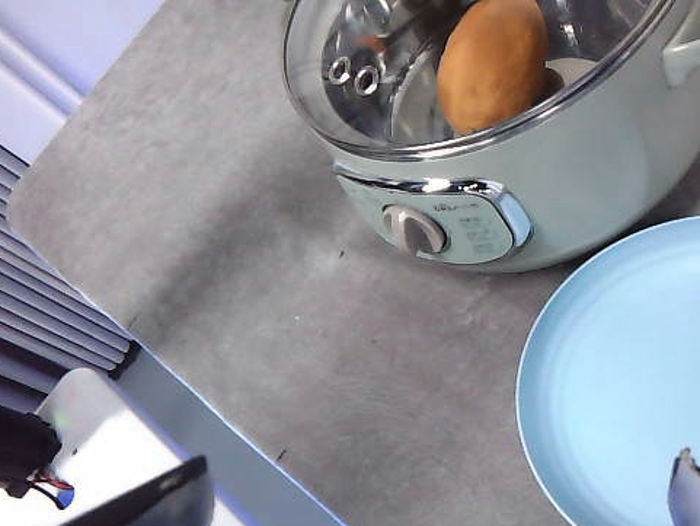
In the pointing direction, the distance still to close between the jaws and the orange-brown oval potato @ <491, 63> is 30 centimetres.
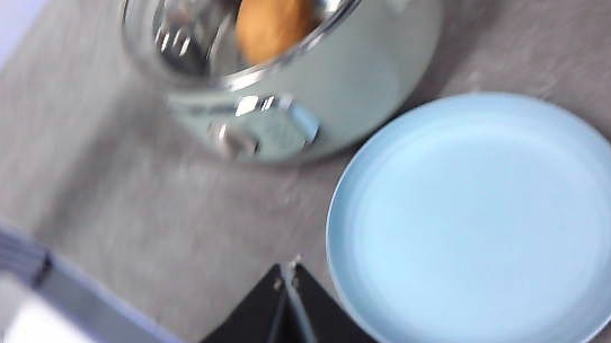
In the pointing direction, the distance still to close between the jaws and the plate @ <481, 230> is 20 centimetres.
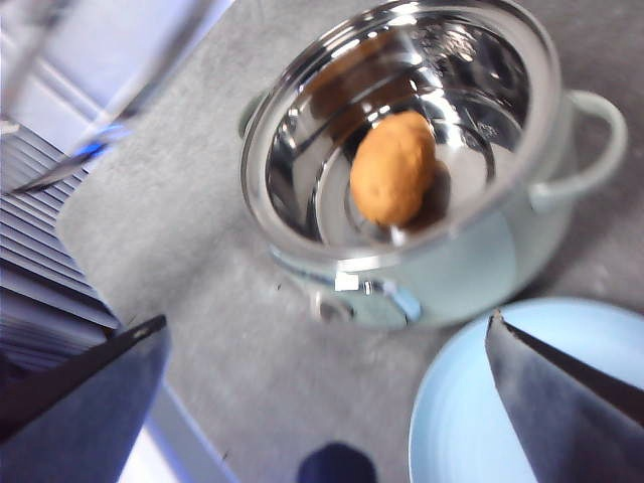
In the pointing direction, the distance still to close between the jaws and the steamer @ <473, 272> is 15 centimetres.
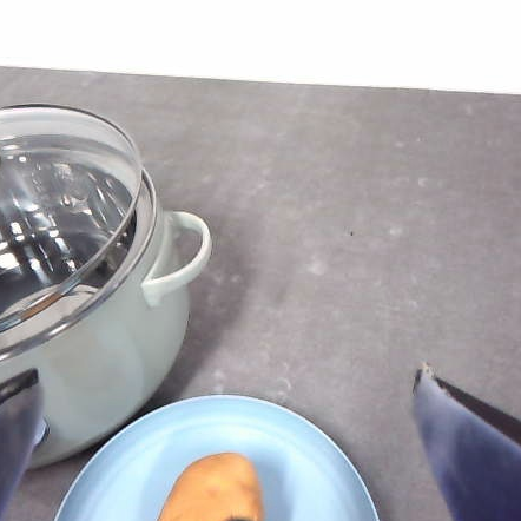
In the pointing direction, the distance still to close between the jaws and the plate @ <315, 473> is 17 centimetres.
